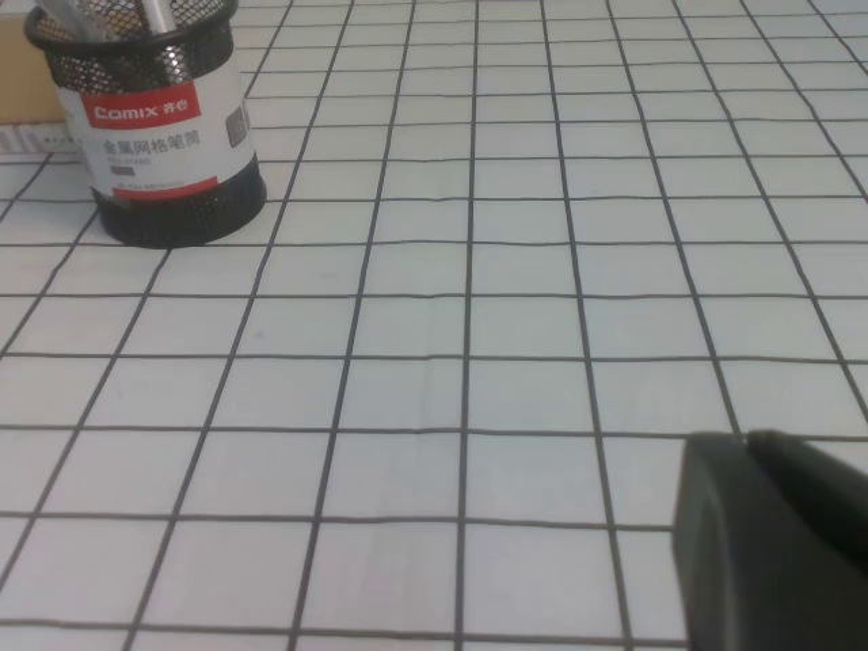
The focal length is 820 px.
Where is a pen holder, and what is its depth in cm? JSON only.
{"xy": [170, 151], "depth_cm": 36.4}
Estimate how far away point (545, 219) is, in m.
0.399
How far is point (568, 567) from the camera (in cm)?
25.5
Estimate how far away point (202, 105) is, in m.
0.361
